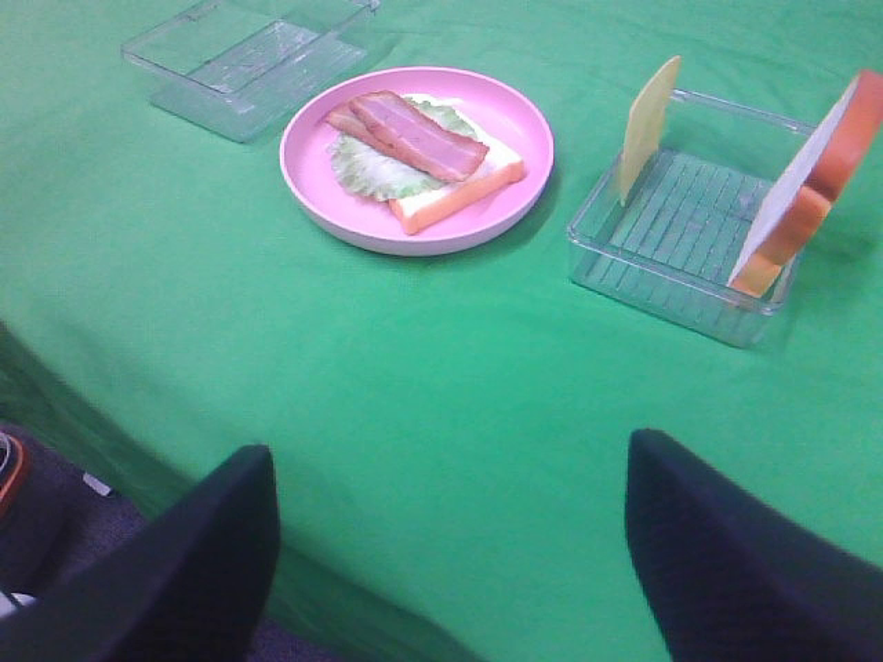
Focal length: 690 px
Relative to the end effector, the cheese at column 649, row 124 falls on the right.
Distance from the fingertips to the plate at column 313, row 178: 43 centimeters.
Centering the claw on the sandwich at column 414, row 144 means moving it 1 centimeter to the left and 0 centimeters up.
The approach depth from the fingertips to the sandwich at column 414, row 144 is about 42 centimeters.
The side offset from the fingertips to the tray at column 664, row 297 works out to 15 centimeters to the right.
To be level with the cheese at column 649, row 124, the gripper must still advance 42 centimeters.
